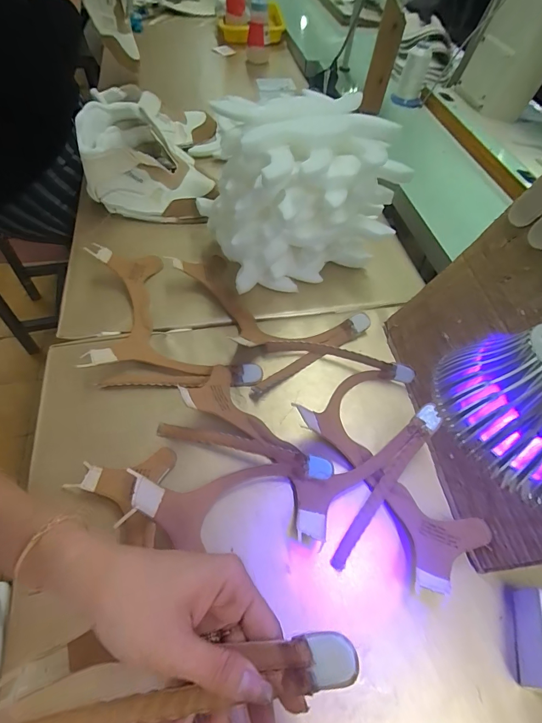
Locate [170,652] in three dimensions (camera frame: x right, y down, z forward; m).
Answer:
(-0.051, 0.149, 0.192)

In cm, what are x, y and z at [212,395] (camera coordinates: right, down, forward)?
(-6.5, 3.7, 41.6)

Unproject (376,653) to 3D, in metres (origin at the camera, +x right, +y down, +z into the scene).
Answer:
(0.088, 0.242, 0.312)

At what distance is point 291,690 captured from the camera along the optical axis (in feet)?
0.652

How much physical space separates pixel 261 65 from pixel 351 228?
73.8 cm

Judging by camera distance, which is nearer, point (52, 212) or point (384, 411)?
point (384, 411)

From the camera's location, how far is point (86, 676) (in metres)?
0.219

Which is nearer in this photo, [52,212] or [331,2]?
[52,212]

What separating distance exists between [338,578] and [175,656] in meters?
0.191

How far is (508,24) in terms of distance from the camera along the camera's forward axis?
0.728 metres

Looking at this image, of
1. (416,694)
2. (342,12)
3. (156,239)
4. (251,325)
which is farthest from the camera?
(342,12)

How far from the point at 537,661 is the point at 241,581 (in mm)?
263

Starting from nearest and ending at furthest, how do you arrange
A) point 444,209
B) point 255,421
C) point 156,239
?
point 255,421 < point 156,239 < point 444,209

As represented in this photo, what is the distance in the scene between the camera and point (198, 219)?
0.615 metres

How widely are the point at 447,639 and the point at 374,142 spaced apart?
1.787 ft

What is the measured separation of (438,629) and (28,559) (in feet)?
1.080

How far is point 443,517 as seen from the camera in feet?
1.195

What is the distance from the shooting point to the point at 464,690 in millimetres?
305

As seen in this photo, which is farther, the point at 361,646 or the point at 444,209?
the point at 444,209

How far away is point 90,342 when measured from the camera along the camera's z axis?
0.477 metres

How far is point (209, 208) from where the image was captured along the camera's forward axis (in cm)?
58.6

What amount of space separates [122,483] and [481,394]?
32.7 cm

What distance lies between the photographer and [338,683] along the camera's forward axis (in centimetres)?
19.6
